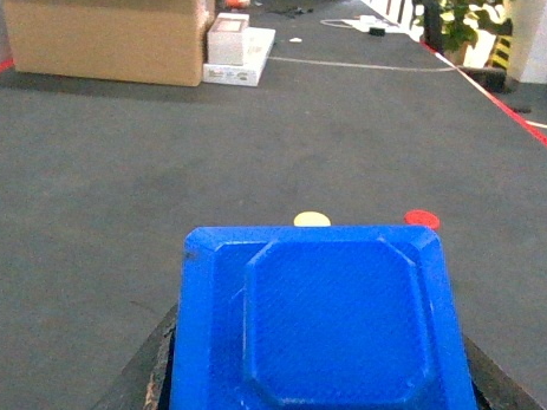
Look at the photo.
Depth to the spot at pixel (91, 182), please. (Unit: mm) Roughly is fine.

744 millimetres

Depth to the spot at pixel (227, 53), please. (Unit: mm) Roughly is fine.

1208 millimetres

Depth to the spot at pixel (236, 115), please. (Unit: mm) Roughly is fine.

1047 millimetres

Depth to the spot at pixel (97, 313), please. (Unit: mm) Roughly is fine.

495 millimetres

Depth to the spot at pixel (188, 371), please. (Unit: mm) Roughly is fine.

68 millimetres

Depth to the spot at pixel (199, 174), please. (Unit: mm) Roughly is fine.

793 millimetres

What distance is there between the spot at pixel (97, 313) and the spot at pixel (199, 174) in mm? Roughly is fine.

347 millimetres

